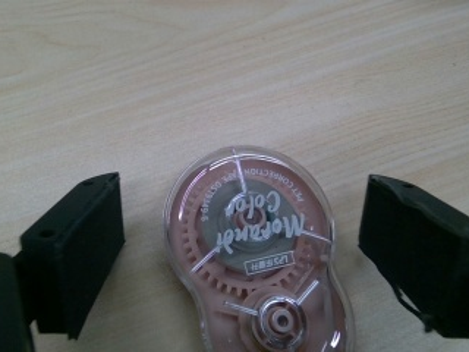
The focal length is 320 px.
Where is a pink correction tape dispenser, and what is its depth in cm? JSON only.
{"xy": [249, 229], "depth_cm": 9.6}
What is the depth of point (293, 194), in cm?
10.2
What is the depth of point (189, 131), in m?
0.125
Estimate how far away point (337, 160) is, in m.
0.121
